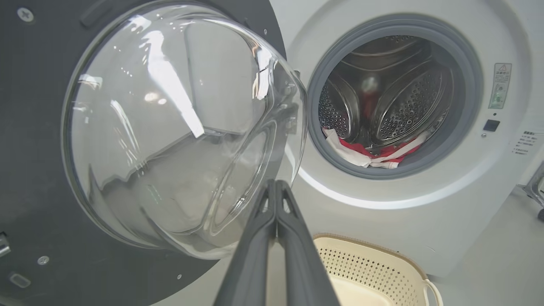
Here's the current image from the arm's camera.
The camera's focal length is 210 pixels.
> What is the distance between point column 119, row 289 and the door at column 169, row 127, measured point to point?
Options: 17.8 cm | 10.7 cm
17.8 cm
> Please compare point column 119, row 289 and the door at column 169, row 127 and say which is nearer to the camera.
Options: the door at column 169, row 127 | point column 119, row 289
the door at column 169, row 127
> Would you say point column 217, row 112 lies more than 9 cm from where the camera is?
Options: No | Yes
Yes
> depth from camera for point column 413, row 120
Options: 66.1 cm | 37.8 cm
66.1 cm
> So which is further, point column 247, row 16 or point column 123, row 142?
Options: point column 247, row 16 | point column 123, row 142
point column 247, row 16
> What's the depth of point column 168, row 104 in this frame?
Options: 5.7 cm | 16.4 cm | 11.6 cm | 8.2 cm
16.4 cm
> What's the length of the vector from point column 413, row 120 to point column 168, row 104?
Options: 108.9 cm | 160.5 cm | 50.1 cm | 73.9 cm
73.9 cm
> How far away does point column 112, row 28 sit from the point where this was shot?
Options: 9.8 cm | 14.3 cm
14.3 cm
